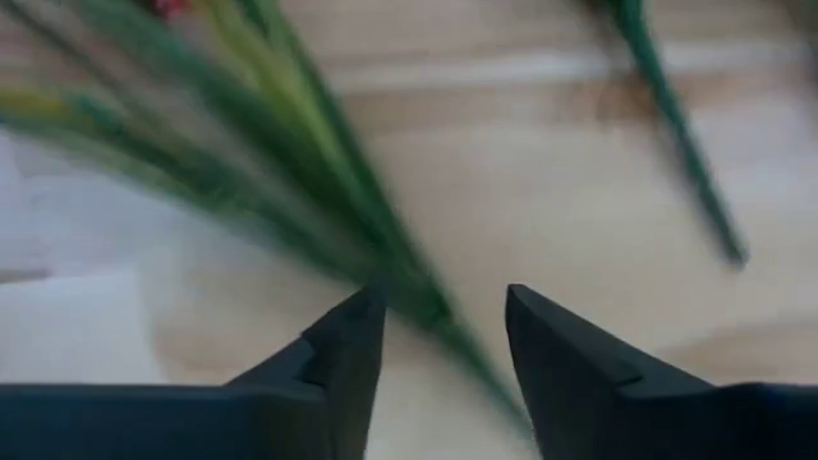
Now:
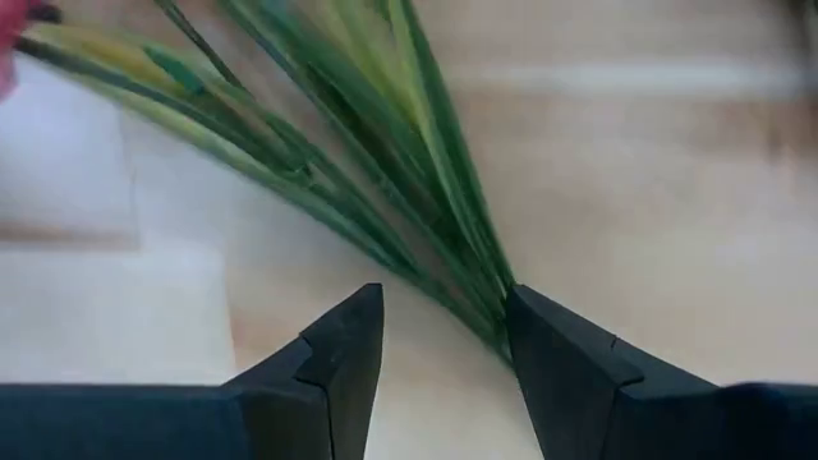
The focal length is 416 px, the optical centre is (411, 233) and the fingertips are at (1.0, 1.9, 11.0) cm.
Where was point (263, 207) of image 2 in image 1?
[183, 227]
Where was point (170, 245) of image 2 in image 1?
[82, 272]
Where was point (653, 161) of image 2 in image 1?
[513, 139]
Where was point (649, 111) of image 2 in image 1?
[501, 97]
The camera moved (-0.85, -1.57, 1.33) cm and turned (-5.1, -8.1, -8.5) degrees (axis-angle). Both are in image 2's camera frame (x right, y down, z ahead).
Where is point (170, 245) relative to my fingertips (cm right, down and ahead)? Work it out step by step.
Same point in image 1: (82, 272)
Lens distortion: small
Corrected for the turn = (82, 272) rotated by (5.1, 8.1, 8.5) degrees = (169, 193)
Parallax in y = 193 - 245 = -52 px
Pixels from centre = 193 - 233 = -40 px
Depth = (focal length × move down - pixels from centre × move ahead) / parallax = (416 × (-1.57) - (-40) × 1.33) / (-52) = (-653.12 - (-53.2)) / (-52) = -599.92 / (-52) = 11.5 cm
Right of the camera = (x - centre x) × depth / focal length = (170 - 411) × 11.5 / 416 = -6.7 cm
Down from the camera = (y - centre y) × depth / focal length = (245 - 233) × 11.5 / 416 = 0.3 cm
Offset = (right, down, depth) - fingertips = (-6.7, 0.3, 11.5) - (1.0, 1.9, 11.0) = (-7.7, -1.6, 0.5) cm
If I closed now, would that point be between the fingertips? no
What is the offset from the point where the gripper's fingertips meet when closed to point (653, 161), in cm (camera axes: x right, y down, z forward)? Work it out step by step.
Same point in image 1: (513, 139)
Lens distortion: small
Corrected for the turn = (513, 139) rotated by (5.1, 8.1, 8.5) degrees = (598, 116)
Parallax in x = 598 - 653 = -55 px
Pixels from centre = 598 - 411 = 187 px
Depth = (focal length × move right - pixels from centre × move ahead) / parallax = (416 × (-0.85) - 187 × 1.33) / (-55) = (-353.6 - 248.71) / (-55) = -602.31 / (-55) = 11.0 cm
Right of the camera = (x - centre x) × depth / focal length = (653 - 411) × 11.0 / 416 = 6.4 cm
Down from the camera = (y - centre y) × depth / focal length = (161 - 233) × 11.0 / 416 = -1.9 cm
Offset = (right, down, depth) - fingertips = (6.4, -1.9, 11.0) - (1.0, 1.9, 11.0) = (5.4, -3.8, 0.0) cm
If I closed now, would that point be between the fingertips? no
